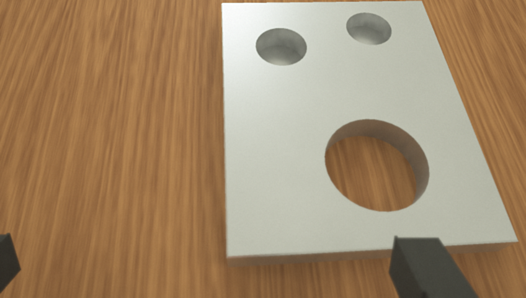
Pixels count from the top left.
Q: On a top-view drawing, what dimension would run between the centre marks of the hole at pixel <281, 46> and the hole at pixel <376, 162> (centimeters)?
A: 6.3 centimeters
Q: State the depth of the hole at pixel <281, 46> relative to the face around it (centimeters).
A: 1.0 centimeters
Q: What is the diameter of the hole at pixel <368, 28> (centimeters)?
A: 2.0 centimeters
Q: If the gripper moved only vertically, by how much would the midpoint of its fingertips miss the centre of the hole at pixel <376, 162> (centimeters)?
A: 6.7 centimeters
